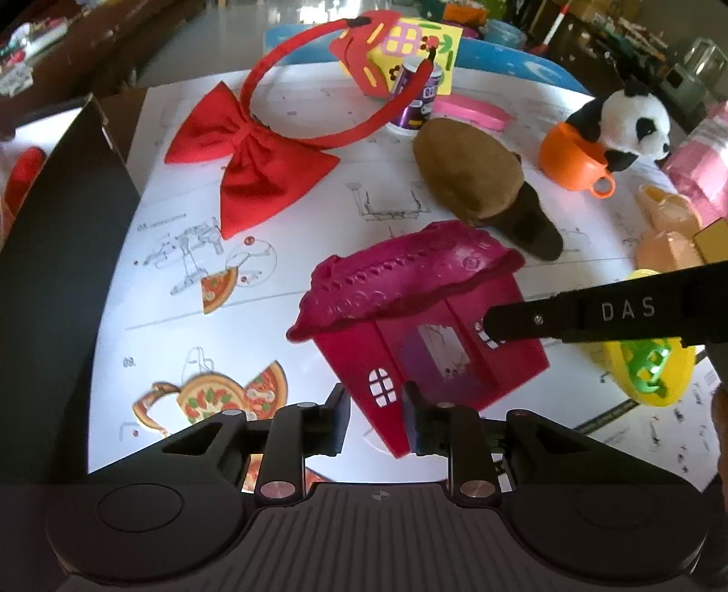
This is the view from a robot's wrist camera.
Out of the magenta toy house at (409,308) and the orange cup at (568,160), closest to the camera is the magenta toy house.
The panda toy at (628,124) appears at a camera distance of 21 cm.
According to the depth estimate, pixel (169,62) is 107 cm from the camera.
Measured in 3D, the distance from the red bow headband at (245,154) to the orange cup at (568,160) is 27 cm.
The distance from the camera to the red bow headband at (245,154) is 21 cm.
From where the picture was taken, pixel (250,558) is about 4 cm away.
